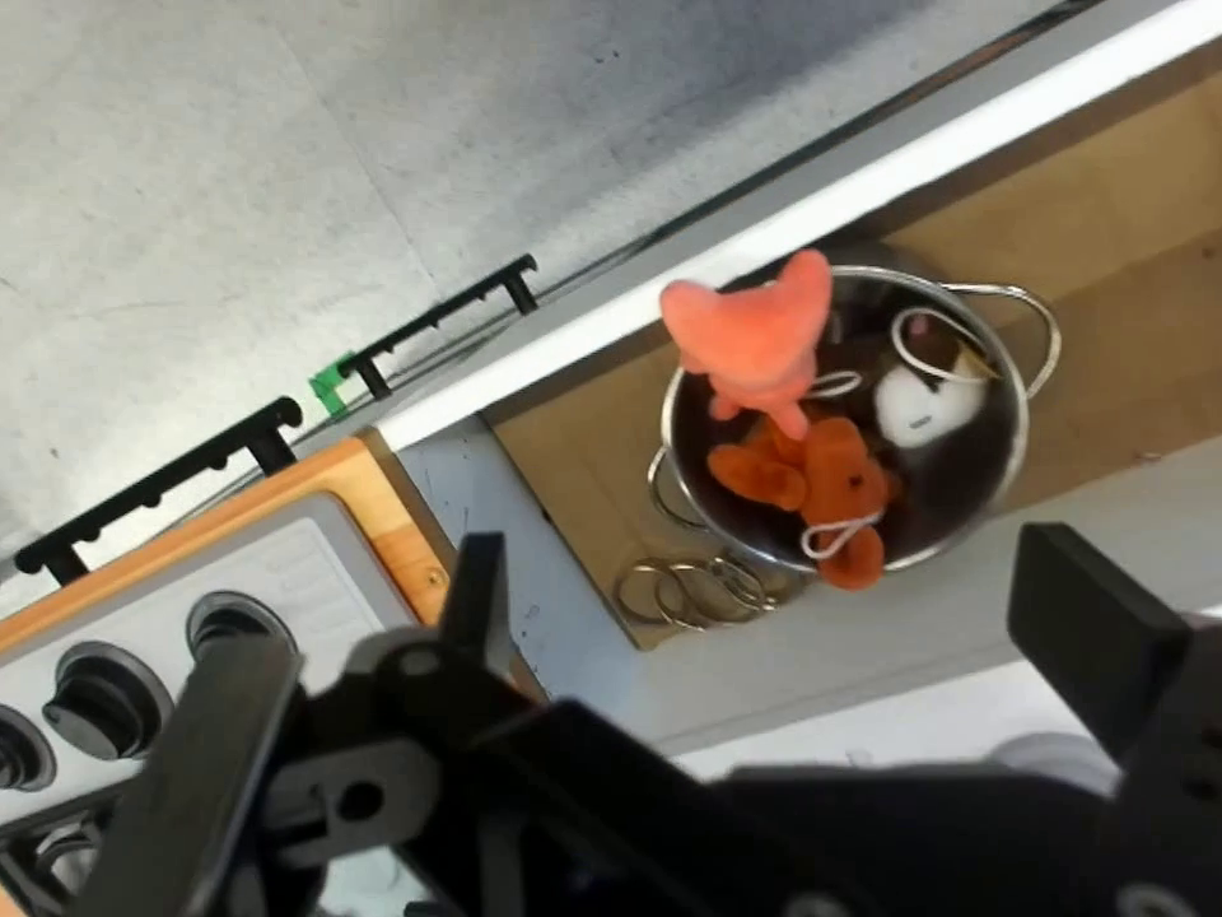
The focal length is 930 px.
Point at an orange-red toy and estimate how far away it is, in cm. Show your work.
Position in the image: (817, 475)
Opposite edges: (758, 426), (881, 540)
Size in pixels = sqrt((881 - 758)^2 + (540 - 426)^2) = 168 px
Real size ≈ 6.4 cm
Distance from the camera = focal length * real size / size in pixels = 930 * 6.4 / 168 = 35.4 cm
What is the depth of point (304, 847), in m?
0.10
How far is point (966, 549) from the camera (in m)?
0.36
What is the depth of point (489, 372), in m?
0.33
